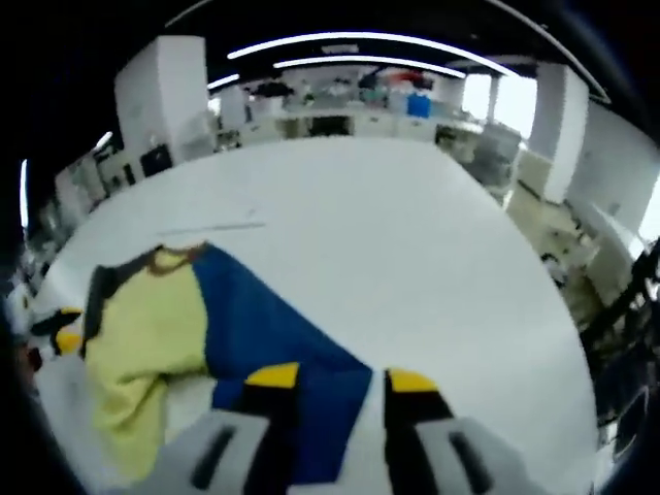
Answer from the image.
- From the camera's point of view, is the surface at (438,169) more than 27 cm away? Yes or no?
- Yes
